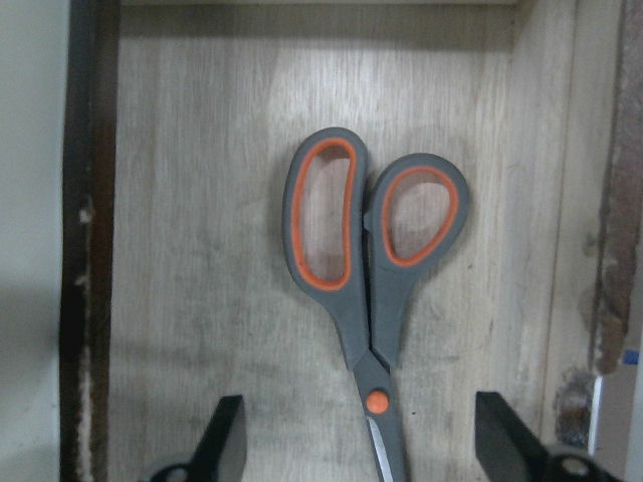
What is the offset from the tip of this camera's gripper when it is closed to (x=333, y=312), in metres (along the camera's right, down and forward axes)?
(-0.008, -0.028, 0.039)

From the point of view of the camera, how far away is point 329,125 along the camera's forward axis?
0.200 metres

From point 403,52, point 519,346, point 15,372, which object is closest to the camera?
point 15,372

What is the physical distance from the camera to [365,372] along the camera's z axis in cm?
20.3

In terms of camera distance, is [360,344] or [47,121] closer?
[47,121]

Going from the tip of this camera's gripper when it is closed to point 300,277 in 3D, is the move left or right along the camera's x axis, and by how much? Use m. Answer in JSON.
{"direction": "left", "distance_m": 0.022}

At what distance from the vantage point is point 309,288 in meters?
0.200

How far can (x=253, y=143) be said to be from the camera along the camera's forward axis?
0.203 metres

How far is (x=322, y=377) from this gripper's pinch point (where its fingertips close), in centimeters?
5.3

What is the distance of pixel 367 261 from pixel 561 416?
0.298ft

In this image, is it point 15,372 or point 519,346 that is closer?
point 15,372

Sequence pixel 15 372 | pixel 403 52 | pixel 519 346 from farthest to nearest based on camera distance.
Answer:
pixel 403 52
pixel 519 346
pixel 15 372

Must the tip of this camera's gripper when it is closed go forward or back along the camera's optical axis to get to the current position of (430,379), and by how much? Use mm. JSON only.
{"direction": "forward", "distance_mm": 48}

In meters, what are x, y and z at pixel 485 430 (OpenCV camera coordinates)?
(0.049, 0.056, 0.140)

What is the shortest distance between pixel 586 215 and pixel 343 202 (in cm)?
9.5

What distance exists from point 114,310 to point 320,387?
0.334ft

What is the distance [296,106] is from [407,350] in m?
0.117

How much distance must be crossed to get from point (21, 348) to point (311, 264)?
0.115m

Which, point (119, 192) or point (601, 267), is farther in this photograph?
point (119, 192)

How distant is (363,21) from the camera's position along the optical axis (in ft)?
0.635

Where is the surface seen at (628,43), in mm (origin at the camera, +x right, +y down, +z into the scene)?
(82, -54, 125)

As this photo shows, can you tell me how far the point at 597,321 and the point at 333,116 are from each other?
0.125m

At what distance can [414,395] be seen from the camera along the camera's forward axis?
20.9 cm

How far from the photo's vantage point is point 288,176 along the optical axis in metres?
0.198

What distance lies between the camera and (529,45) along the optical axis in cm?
17.2

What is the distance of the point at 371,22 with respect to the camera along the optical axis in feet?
0.635

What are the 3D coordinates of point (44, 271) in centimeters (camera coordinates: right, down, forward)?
(-7.5, 0.8, 12.5)
